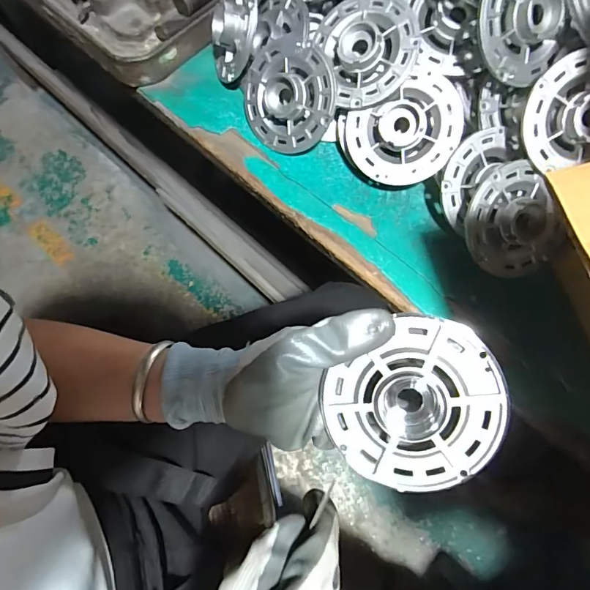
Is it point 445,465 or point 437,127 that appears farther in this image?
point 437,127

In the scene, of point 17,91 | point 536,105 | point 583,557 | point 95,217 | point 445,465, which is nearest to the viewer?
point 445,465

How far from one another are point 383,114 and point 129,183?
100.9cm

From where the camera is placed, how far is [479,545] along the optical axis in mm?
996

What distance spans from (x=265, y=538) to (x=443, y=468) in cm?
12.0

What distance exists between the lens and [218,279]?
3.852ft

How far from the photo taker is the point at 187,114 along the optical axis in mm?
506

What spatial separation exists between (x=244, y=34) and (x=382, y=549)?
3.424 ft

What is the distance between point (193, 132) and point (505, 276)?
379 millimetres

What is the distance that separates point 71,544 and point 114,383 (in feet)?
0.344

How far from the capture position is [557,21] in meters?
0.375

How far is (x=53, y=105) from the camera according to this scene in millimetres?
1354

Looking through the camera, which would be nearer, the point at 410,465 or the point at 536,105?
the point at 410,465

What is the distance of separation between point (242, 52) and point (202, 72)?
0.080 metres

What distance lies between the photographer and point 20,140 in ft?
4.398

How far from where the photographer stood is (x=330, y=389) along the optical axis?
0.279 metres

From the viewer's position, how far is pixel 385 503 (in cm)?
100.6

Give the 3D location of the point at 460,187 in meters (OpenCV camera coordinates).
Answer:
(0.163, -0.106, 0.423)

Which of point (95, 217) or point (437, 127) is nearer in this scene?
point (437, 127)

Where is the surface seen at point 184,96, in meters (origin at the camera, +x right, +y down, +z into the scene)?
(-0.132, -0.237, 0.516)

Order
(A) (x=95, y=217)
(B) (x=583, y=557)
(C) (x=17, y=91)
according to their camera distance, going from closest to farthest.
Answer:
(B) (x=583, y=557), (A) (x=95, y=217), (C) (x=17, y=91)

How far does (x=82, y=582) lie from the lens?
27.9cm

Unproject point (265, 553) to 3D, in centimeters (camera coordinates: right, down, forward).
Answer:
(-1.8, 15.7, 26.1)
